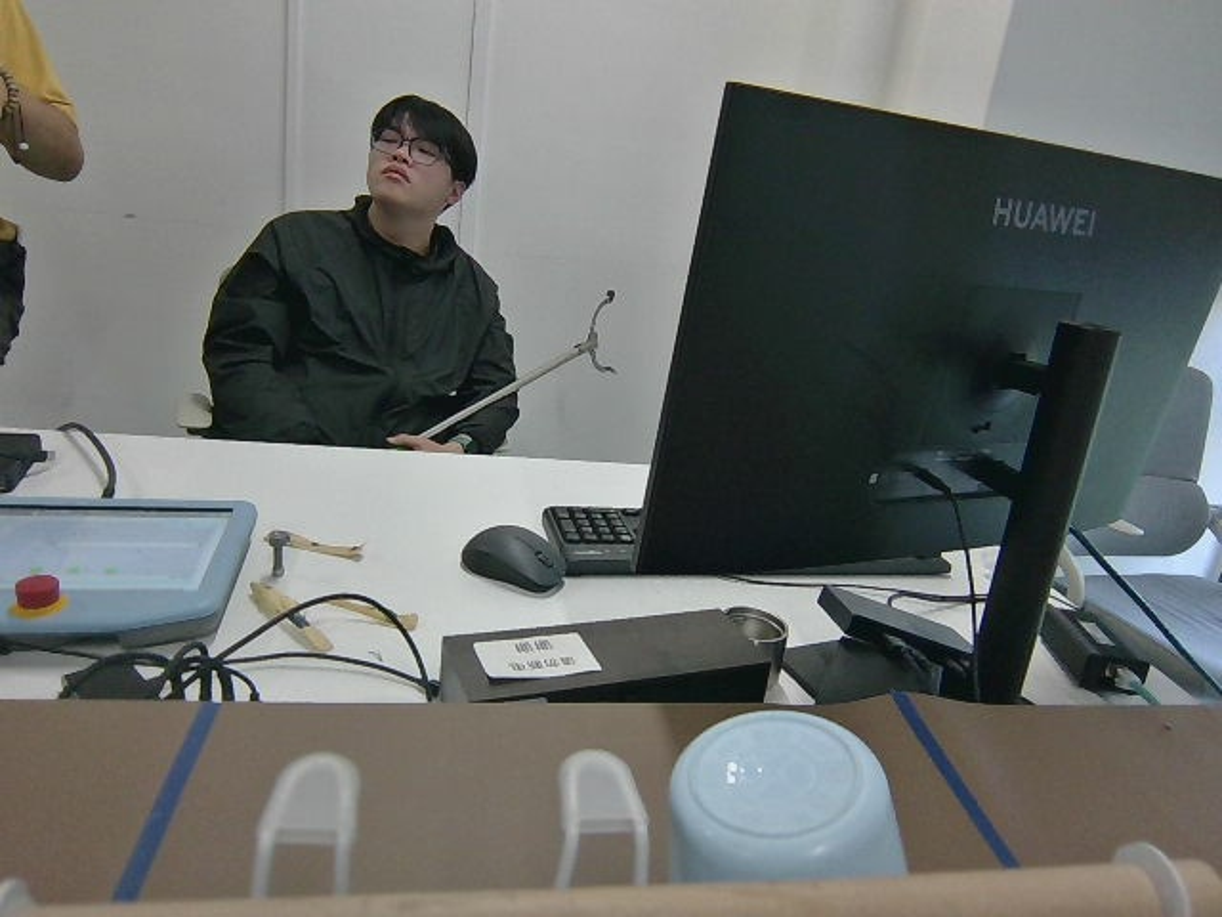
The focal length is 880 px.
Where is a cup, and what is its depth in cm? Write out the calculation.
Location: (778, 793)
Opposite edges: (670, 798), (888, 792)
Size in the image = √((888 - 670)² + (798 - 792)²) = 218 px
Physical size ≈ 5.5 cm
Distance = focal length × physical size / size in the image = 880 × 5.5 / 218 = 22.2 cm
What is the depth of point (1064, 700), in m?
0.775
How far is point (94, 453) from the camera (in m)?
1.018
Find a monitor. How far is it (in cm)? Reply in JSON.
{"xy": [892, 266], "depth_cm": 57.1}
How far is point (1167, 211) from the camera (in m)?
0.669
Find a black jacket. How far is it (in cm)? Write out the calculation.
Location: (346, 339)
Opposite edges: (205, 338), (497, 309)
Size in the image = √((497 - 205)² + (338 - 309)²) = 293 px
Physical size ≈ 53.4 cm
Distance = focal length × physical size / size in the image = 880 × 53.4 / 293 = 160.4 cm
